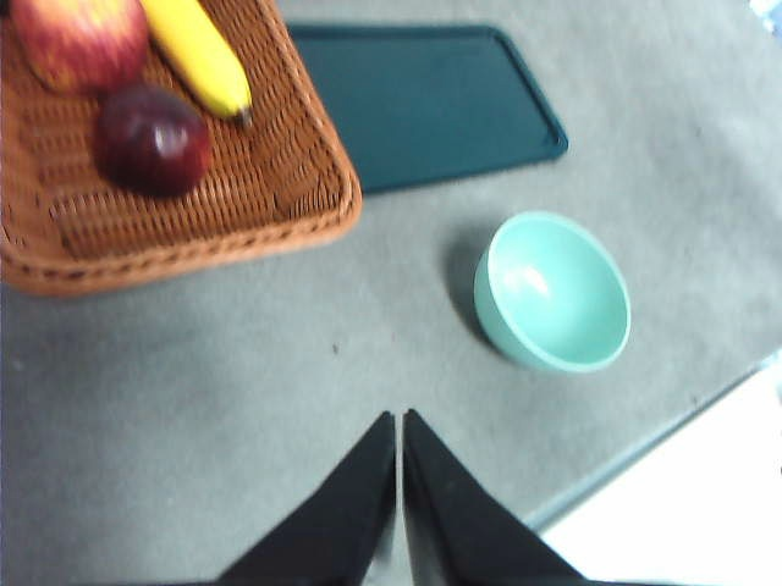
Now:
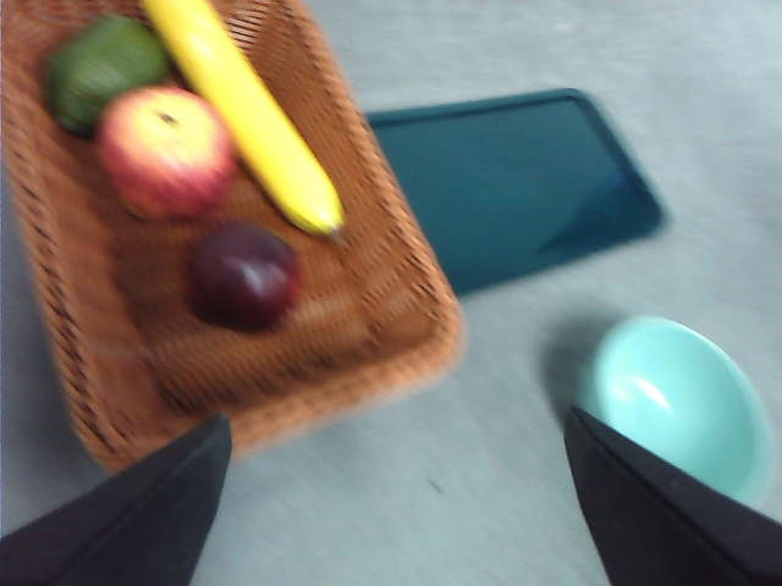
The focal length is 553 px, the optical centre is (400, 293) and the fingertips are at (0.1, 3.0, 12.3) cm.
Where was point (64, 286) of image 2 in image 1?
out of view
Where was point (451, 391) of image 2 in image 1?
[356, 273]
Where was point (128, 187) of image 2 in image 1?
[41, 51]
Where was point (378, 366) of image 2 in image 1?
[281, 227]
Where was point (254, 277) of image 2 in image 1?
[159, 134]
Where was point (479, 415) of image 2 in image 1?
[382, 295]
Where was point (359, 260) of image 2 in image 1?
[269, 145]
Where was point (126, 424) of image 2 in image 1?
[26, 248]
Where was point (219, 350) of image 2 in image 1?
[125, 214]
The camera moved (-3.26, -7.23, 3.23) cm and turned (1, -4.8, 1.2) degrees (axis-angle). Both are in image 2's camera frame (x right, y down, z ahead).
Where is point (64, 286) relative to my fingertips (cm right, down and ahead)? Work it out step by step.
Same point in image 1: out of view, so can't triangulate
Estimated depth ≈ 25.7 cm
Right of the camera = (x - centre x) * depth / focal length = (64 - 400) * 25.7 / 553 = -15.6 cm
Down from the camera = (y - centre y) * depth / focal length = (286 - 293) * 25.7 / 553 = -0.3 cm
Offset = (right, down, depth) - fingertips = (-15.6, -0.3, 25.7) - (0.1, 3.0, 12.3) = (-15.7, -3.3, 13.4) cm
If I closed now, would that point be between the fingertips? no
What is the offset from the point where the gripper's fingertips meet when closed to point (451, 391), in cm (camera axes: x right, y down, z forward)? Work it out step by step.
Same point in image 1: (356, 273)
Lens distortion: small
Corrected for the turn = (356, 273) rotated by (-1, 4.8, -1.2) degrees = (402, 283)
Shift in y = 283 - 391 = -108 px
Pixels from centre = 283 - 293 = -10 px
Depth = (focal length * move down - pixels from centre * move ahead) / shift = (553 * (-7.23) - (-10) * 3.23) / (-108) = (-3998.19 - (-32.3)) / (-108) = -3965.89 / (-108) = 36.7 cm
Right of the camera = (x - centre x) * depth / focal length = (451 - 400) * 36.7 / 553 = 3.4 cm
Down from the camera = (y - centre y) * depth / focal length = (391 - 293) * 36.7 / 553 = 6.5 cm
Offset = (right, down, depth) - fingertips = (3.4, 6.5, 36.7) - (0.1, 3.0, 12.3) = (3.3, 3.5, 24.4) cm
If I closed now, would that point be between the fingertips? no
